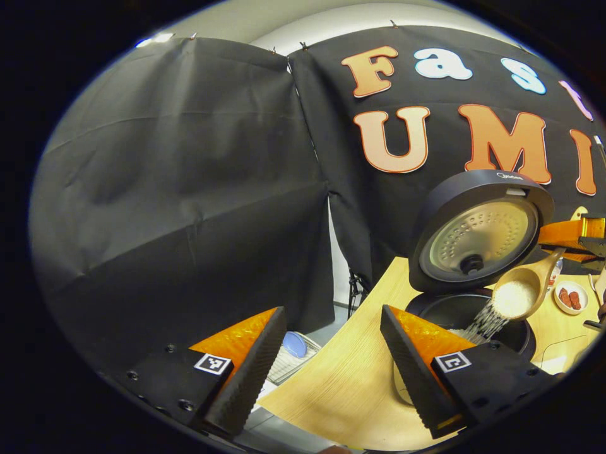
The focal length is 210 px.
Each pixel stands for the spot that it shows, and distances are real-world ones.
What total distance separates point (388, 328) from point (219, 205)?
22.80 inches

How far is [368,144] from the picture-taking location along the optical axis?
0.792 m

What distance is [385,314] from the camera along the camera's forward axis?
0.421 ft

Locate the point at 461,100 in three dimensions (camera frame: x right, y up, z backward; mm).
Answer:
(542, 529, -407)

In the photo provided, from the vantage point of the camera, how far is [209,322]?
1.774 feet

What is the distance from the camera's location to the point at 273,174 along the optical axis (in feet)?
2.513

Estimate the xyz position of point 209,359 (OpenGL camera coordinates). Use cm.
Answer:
(-4.6, -6.8, -6.6)

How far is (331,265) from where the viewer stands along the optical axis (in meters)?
1.231

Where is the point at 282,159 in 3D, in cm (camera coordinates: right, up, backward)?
(-9.2, 32.3, -80.4)

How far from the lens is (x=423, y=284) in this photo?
29.7 cm

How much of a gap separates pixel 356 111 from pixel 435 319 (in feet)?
3.111

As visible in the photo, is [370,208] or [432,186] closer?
[432,186]

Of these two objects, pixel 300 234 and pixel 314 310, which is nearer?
pixel 300 234

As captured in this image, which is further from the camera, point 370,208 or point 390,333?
point 370,208

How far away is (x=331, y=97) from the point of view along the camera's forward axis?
832 millimetres

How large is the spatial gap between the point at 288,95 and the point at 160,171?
0.779m

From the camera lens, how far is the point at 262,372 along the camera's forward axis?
0.084m

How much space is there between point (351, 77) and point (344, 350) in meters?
1.200

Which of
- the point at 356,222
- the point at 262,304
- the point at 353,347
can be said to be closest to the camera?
the point at 353,347

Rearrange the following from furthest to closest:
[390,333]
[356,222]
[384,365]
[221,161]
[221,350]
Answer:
[356,222] > [221,161] > [384,365] > [390,333] > [221,350]

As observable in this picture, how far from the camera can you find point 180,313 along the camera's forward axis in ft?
1.495

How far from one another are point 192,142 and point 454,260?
718 mm

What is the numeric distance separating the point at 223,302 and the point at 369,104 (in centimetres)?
105.9
